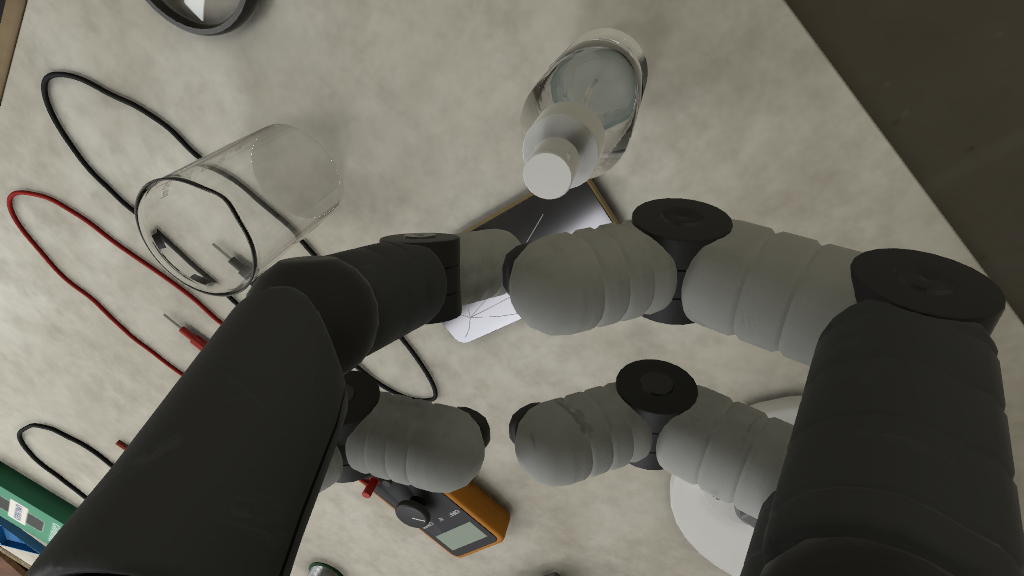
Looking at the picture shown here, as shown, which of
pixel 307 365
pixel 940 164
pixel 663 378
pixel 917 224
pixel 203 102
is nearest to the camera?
pixel 307 365

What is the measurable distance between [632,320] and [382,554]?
1.406ft

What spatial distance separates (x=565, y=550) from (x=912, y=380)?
52.5cm

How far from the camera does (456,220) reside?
14.34 inches

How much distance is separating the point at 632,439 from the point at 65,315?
24.15 inches

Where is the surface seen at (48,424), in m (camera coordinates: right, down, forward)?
(-0.538, 0.159, 0.660)

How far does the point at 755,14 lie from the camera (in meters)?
0.262

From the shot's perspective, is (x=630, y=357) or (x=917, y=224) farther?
(x=630, y=357)

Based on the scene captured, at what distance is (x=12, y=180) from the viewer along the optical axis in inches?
17.81

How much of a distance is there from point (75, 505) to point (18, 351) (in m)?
0.296

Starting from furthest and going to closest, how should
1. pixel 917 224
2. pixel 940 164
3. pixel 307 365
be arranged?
pixel 940 164 > pixel 917 224 > pixel 307 365

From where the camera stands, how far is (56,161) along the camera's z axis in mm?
428

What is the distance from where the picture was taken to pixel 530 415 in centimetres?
11.0

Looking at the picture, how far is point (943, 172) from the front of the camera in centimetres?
92.5

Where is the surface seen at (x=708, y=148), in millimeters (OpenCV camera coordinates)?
(104, -73, 299)

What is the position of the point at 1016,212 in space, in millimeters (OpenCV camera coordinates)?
(825, -123, 929)

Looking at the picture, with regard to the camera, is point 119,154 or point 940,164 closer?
point 119,154

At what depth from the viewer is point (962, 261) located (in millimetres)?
297

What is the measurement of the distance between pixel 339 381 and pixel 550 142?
0.131m

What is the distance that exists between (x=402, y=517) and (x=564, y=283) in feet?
1.521

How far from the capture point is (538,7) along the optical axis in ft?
0.932

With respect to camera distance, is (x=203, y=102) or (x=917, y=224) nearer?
(x=917, y=224)

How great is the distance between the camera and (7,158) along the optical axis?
0.440 meters
